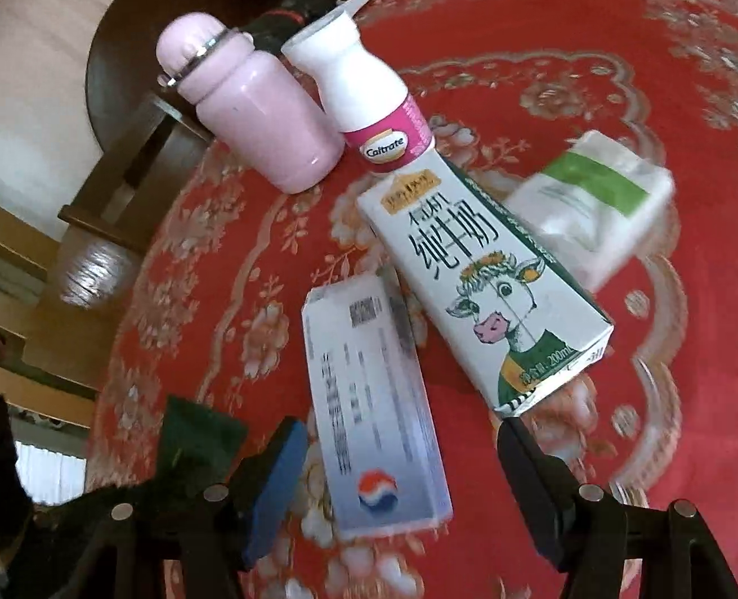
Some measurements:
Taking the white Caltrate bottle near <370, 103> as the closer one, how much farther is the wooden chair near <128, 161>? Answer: 48.7 cm
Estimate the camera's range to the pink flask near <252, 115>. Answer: 19.4 cm
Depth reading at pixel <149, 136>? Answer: 67.5 cm
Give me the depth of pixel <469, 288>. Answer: 11.2 cm
